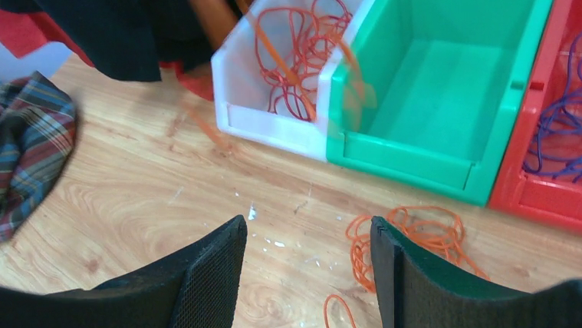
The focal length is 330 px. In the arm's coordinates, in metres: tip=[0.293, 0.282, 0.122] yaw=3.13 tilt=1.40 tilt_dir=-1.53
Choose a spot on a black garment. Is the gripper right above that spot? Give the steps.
Black garment: pixel (132, 34)
Where the gripper would land: (357, 283)
Error right in the picture ≈ -0.135 m
Error up in the picture ≈ 0.157 m
Picture right, in the arm's axes = (cos(yaw), sin(yaw)) = (cos(3.13), sin(3.13)) = (-1.000, 0.012)
Picture up, in the arm's axes = (-sin(yaw), cos(yaw)) = (-0.012, -1.000)
Move = error right · picture right + error up · picture up = -0.135 · (-1.000, 0.012) + 0.157 · (-0.012, -1.000) = (0.133, -0.159) m
Goal = tip + move = (0.293, 0.282) + (0.133, -0.159) = (0.426, 0.123) m
Distance to move = √(0.133² + (-0.159)²) = 0.207 m
Lined up (within 0.02 m)? 0.207 ≥ 0.02, so no
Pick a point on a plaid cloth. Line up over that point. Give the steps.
Plaid cloth: pixel (37, 107)
Where the gripper would land: (357, 283)
Error right in the picture ≈ -0.384 m
Error up in the picture ≈ 0.224 m
Picture right, in the arm's axes = (cos(yaw), sin(yaw)) = (cos(3.13), sin(3.13)) = (-1.000, 0.012)
Picture up, in the arm's axes = (-sin(yaw), cos(yaw)) = (-0.012, -1.000)
Move = error right · picture right + error up · picture up = -0.384 · (-1.000, 0.012) + 0.224 · (-0.012, -1.000) = (0.381, -0.229) m
Goal = tip + move = (0.293, 0.282) + (0.381, -0.229) = (0.674, 0.053) m
Distance to move = √(0.381² + (-0.229)²) = 0.445 m
Lined up already (within 0.02 m)? 0.445 ≥ 0.02, so no
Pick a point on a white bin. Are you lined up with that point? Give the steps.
White bin: pixel (292, 134)
Where the gripper would land: (357, 283)
Error right in the picture ≈ -0.040 m
Error up in the picture ≈ 0.114 m
Picture right, in the arm's axes = (cos(yaw), sin(yaw)) = (cos(3.13), sin(3.13)) = (-1.000, 0.012)
Picture up, in the arm's axes = (-sin(yaw), cos(yaw)) = (-0.012, -1.000)
Move = error right · picture right + error up · picture up = -0.040 · (-1.000, 0.012) + 0.114 · (-0.012, -1.000) = (0.039, -0.114) m
Goal = tip + move = (0.293, 0.282) + (0.039, -0.114) = (0.332, 0.168) m
Distance to move = √(0.039² + (-0.114)²) = 0.120 m
Lined up (within 0.02 m)? 0.120 ≥ 0.02, so no
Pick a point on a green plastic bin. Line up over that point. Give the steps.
Green plastic bin: pixel (445, 51)
Where the gripper would land: (357, 283)
Error right in the picture ≈ 0.099 m
Error up in the picture ≈ 0.209 m
Picture right, in the arm's axes = (cos(yaw), sin(yaw)) = (cos(3.13), sin(3.13)) = (-1.000, 0.012)
Picture up, in the arm's axes = (-sin(yaw), cos(yaw)) = (-0.012, -1.000)
Move = error right · picture right + error up · picture up = 0.099 · (-1.000, 0.012) + 0.209 · (-0.012, -1.000) = (-0.102, -0.208) m
Goal = tip + move = (0.293, 0.282) + (-0.102, -0.208) = (0.191, 0.074) m
Distance to move = √((-0.102)² + (-0.208)²) = 0.232 m
Lined up already (within 0.02 m)? 0.232 ≥ 0.02, so no
